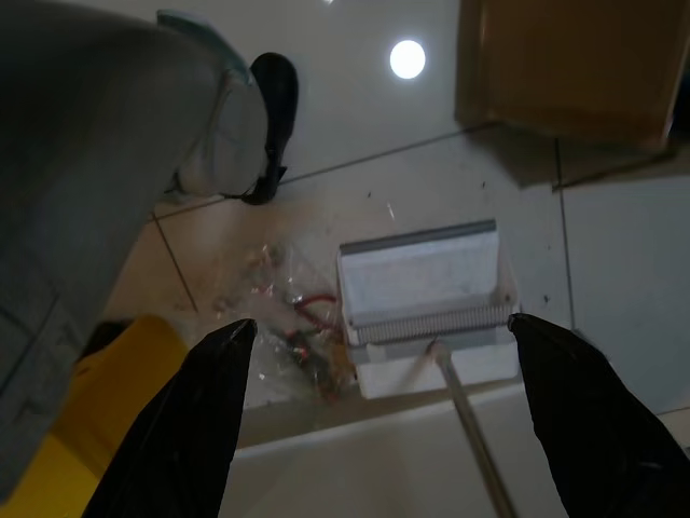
### How far away from the viewer does the surface at (556,231) sit in mm? Return JSON.
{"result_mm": 639}

### Measure how far the surface at (574,195) and the surface at (532,380) are from each other. [mm] Return JSON.
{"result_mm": 606}

### What's the range from the camera to the surface at (265,277) in mm? Return JSON.
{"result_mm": 629}

